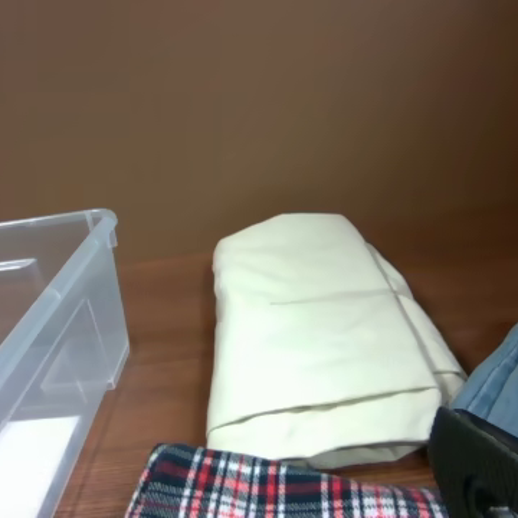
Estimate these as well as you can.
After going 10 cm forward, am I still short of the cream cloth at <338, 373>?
Yes
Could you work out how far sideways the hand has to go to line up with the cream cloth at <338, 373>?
0.083 m to the right
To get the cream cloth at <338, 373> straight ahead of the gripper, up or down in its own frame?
Down
